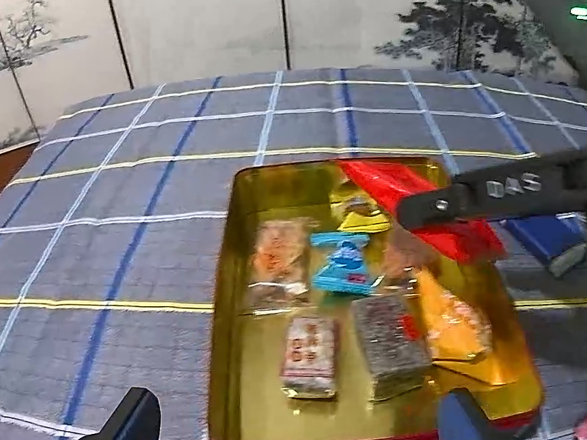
Q1. At which pixel can you see a blue wrapper, and how far away, in inches?
A1. (x=344, y=265), 12 in

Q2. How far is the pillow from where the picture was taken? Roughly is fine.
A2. There isn't a pillow in this view.

Q3. At which pixel can you see a small brown-and-white packet, and how far away, in inches?
A3. (x=311, y=357), 10 in

Q4. At which pixel can you see a checked tablecloth, and how far away, in inches?
A4. (x=87, y=242), 15 in

